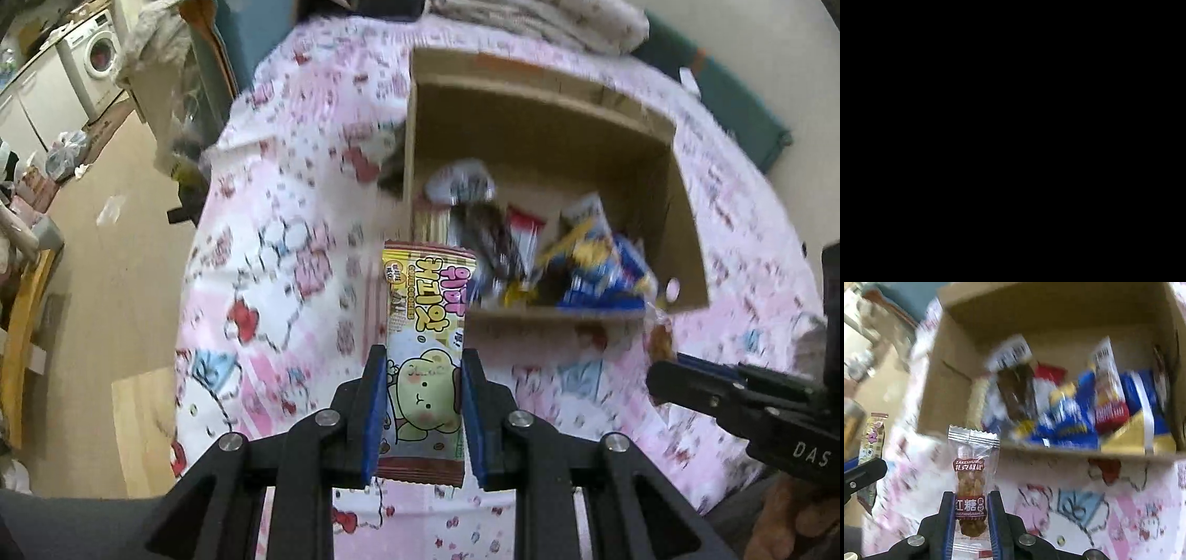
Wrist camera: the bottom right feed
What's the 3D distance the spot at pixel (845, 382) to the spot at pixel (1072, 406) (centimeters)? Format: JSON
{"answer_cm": 239.5}
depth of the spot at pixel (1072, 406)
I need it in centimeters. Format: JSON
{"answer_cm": 18.7}
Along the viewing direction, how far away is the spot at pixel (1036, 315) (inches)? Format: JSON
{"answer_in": 10.7}
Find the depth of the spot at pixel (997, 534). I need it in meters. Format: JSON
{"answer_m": 0.077}
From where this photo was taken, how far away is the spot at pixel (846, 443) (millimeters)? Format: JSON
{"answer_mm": 1214}
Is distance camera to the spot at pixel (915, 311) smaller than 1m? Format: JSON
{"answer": true}
